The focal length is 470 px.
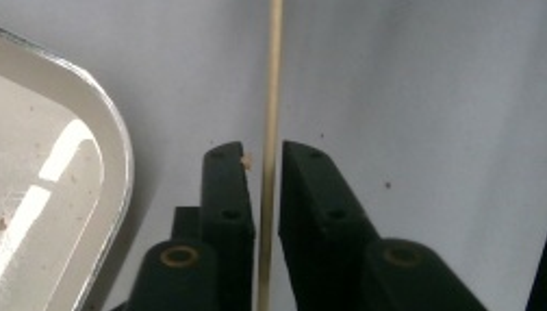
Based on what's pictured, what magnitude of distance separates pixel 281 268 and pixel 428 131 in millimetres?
63

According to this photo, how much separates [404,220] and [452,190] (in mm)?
19

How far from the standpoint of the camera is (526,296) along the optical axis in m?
0.16

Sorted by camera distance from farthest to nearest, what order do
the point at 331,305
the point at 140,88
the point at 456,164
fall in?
1. the point at 456,164
2. the point at 140,88
3. the point at 331,305

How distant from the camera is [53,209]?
0.12m

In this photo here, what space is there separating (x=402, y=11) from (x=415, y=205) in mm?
62

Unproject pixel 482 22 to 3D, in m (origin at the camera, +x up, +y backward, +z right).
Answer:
(0.043, -0.163, 0.068)

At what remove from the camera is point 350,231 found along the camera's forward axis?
70mm

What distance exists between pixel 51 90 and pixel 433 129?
0.12 metres

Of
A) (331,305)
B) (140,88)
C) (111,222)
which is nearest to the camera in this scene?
(331,305)

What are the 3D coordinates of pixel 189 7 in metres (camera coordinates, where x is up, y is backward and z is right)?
(0.045, -0.140, -0.025)

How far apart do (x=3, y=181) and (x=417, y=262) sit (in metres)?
0.11

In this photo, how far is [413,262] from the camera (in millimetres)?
64

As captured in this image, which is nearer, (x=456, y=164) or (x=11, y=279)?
(x=11, y=279)

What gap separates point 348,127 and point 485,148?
0.149 ft

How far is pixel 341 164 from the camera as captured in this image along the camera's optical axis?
146 millimetres

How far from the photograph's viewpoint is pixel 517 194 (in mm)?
159

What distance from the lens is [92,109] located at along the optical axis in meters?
0.12

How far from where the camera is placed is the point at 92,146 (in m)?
0.13

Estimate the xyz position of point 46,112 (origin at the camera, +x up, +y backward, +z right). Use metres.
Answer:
(0.012, -0.124, -0.063)

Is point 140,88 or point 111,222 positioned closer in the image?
point 111,222

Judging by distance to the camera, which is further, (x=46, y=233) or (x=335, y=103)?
(x=335, y=103)

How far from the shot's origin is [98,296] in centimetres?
12.4
